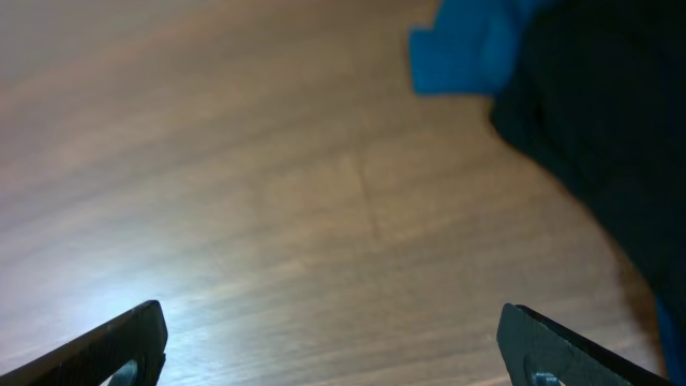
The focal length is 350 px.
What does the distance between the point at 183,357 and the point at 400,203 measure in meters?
0.23

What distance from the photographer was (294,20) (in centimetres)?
42.3

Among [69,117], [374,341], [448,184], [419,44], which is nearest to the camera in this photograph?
[374,341]

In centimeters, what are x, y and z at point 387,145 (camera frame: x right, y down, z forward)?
(4.6, -4.5, 33.8)

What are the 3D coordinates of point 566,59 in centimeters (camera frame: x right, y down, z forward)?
(19.7, -11.5, 30.0)

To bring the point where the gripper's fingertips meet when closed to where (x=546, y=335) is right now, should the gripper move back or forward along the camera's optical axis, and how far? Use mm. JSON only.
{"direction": "back", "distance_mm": 19}

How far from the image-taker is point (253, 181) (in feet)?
1.16

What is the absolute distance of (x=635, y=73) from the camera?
0.28 metres

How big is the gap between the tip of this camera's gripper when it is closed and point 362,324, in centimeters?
20.3

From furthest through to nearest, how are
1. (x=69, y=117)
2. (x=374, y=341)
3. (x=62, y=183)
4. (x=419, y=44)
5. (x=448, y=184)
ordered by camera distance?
(x=69, y=117)
(x=62, y=183)
(x=419, y=44)
(x=448, y=184)
(x=374, y=341)

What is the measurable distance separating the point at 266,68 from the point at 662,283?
408 mm

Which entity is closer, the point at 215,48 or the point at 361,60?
the point at 361,60

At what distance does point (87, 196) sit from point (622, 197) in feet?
1.69

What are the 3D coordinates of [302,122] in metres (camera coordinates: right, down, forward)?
(-0.039, -0.073, 0.366)

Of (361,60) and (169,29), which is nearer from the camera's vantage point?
(361,60)

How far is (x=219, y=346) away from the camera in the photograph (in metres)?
0.30

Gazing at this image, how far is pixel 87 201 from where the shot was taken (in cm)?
38.4

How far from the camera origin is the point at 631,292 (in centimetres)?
25.6

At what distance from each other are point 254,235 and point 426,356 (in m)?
0.18

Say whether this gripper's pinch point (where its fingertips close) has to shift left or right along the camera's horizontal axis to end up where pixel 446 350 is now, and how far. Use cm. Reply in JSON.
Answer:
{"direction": "right", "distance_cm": 8.2}

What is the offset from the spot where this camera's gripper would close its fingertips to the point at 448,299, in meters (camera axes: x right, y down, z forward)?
(0.087, 0.051, 0.183)

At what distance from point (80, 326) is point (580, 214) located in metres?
0.46

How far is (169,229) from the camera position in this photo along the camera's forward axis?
0.35 metres

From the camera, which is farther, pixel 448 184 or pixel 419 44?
pixel 419 44

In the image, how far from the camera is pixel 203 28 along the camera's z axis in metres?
0.45

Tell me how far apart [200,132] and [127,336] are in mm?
344

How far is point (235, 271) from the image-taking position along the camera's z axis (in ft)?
1.05
